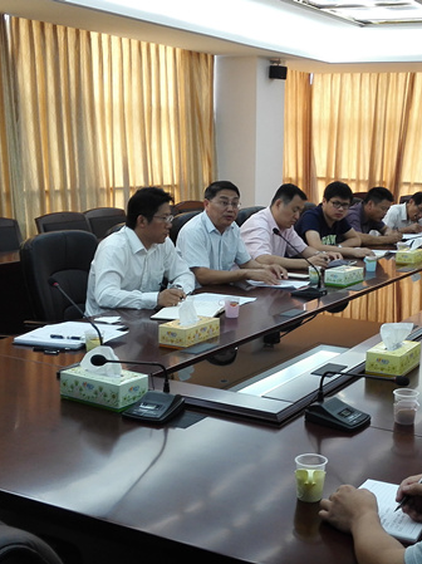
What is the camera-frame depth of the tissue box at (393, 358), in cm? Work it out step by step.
Edge pixels: (365, 360), (420, 357)
Real span parallel to the image plane: about 18.1 cm
Span in pixels = sqrt((420 - 365)^2 + (360 - 357)^2) = 55 px
Focal length: about 750 px
Distance = focal length * real span / span in pixels = 750 * 18.1 / 55 = 246.8 cm
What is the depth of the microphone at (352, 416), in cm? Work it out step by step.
Edge pixels: (319, 375), (409, 383)
Real span parallel to the image plane: about 24.7 cm
Span in pixels = sqrt((409 - 319)^2 + (383 - 375)^2) = 90 px
Distance = focal length * real span / span in pixels = 750 * 24.7 / 90 = 205.8 cm
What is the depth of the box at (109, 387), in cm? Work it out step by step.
Edge pixels: (59, 383), (148, 390)
Real span parallel to the image plane: about 26.7 cm
Span in pixels = sqrt((148 - 59)^2 + (390 - 383)^2) = 89 px
Distance = focal length * real span / span in pixels = 750 * 26.7 / 89 = 225.0 cm
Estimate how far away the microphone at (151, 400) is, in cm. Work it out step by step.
Edge pixels: (90, 357), (182, 411)
Real span parallel to the image plane: about 27.2 cm
Span in pixels = sqrt((182 - 90)^2 + (411 - 357)^2) = 107 px
Distance = focal length * real span / span in pixels = 750 * 27.2 / 107 = 190.7 cm
